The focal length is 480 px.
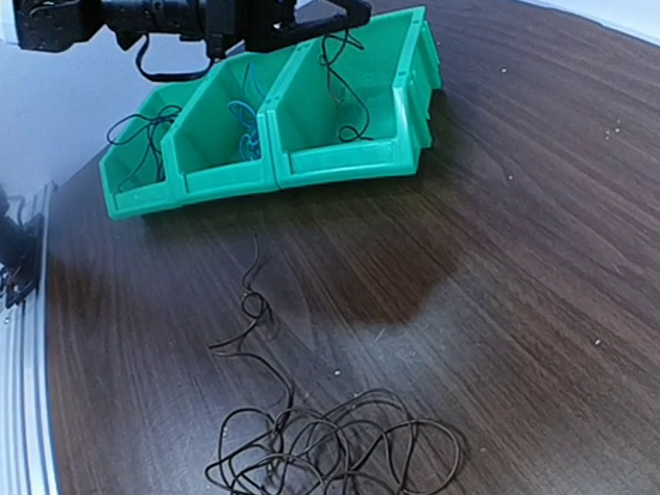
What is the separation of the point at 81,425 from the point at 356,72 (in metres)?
0.438

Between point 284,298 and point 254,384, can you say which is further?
point 284,298

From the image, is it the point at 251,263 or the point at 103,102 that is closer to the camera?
the point at 251,263

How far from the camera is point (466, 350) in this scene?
0.273m

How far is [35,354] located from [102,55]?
0.521 m

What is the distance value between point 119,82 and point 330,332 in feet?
2.244

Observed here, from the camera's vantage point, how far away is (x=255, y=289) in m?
0.381

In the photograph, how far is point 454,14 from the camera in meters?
0.545

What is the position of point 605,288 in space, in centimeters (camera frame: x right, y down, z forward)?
(16.6, 2.3, 25.5)

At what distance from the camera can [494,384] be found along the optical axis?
252mm

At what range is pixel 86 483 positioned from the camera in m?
0.333

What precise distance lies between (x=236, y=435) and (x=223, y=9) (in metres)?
0.285

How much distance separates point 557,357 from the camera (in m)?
0.245

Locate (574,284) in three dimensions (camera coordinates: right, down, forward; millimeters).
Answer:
(150, 21, 267)

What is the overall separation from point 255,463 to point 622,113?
1.267 feet

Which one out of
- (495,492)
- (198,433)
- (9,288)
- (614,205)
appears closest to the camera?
(495,492)

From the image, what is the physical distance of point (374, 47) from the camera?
0.453 meters

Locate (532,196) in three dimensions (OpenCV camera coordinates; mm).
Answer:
(144, -38, 321)

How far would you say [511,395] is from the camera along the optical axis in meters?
0.243

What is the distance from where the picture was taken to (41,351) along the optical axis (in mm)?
474

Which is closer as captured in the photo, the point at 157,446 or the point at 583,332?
the point at 583,332

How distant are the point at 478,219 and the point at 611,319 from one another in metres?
0.121

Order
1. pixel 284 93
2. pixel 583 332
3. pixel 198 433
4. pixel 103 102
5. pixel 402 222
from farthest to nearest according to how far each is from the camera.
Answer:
pixel 103 102 > pixel 284 93 > pixel 402 222 > pixel 198 433 > pixel 583 332
